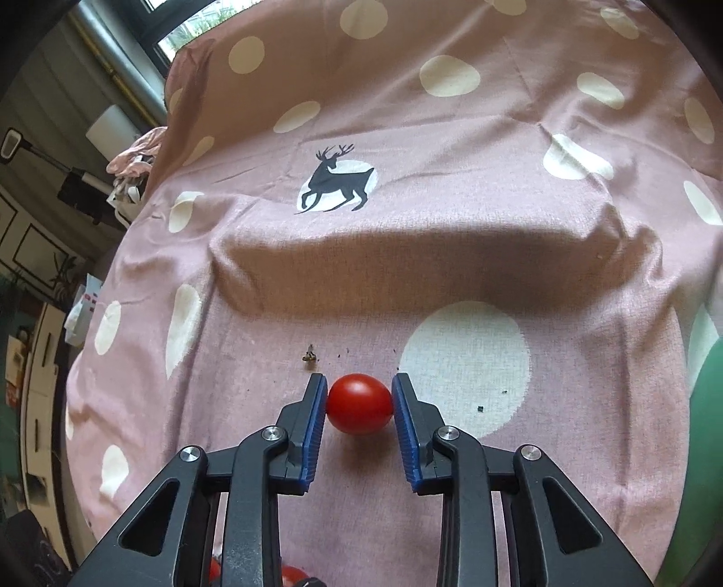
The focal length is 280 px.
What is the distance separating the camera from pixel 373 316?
15.2cm

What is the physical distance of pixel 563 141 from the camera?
0.14 m

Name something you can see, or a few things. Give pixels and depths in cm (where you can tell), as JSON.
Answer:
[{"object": "crumpled pale garment", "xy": [131, 158]}, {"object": "pink cloth", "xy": [452, 235], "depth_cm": 12.6}, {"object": "small dried brown scrap", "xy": [310, 356], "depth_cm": 15.1}]

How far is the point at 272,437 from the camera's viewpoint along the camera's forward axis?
74mm

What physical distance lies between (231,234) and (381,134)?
164 mm

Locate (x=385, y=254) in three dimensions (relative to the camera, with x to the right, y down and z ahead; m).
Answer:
(0.013, -0.028, 0.140)

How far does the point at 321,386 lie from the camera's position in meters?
0.11

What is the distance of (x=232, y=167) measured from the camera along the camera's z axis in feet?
0.93

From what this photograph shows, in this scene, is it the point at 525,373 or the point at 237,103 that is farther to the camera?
the point at 237,103

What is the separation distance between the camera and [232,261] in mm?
165

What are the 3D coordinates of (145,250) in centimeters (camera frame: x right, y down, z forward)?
(-26.2, -7.3, 26.1)

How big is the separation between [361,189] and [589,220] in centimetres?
15.7

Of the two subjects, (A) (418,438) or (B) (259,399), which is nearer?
(A) (418,438)

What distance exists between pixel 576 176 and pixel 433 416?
0.17 m

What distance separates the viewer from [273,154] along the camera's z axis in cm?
26.4

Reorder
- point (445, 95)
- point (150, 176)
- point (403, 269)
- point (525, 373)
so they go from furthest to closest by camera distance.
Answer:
point (150, 176)
point (445, 95)
point (403, 269)
point (525, 373)

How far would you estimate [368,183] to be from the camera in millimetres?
197

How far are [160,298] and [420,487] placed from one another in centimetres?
25.6
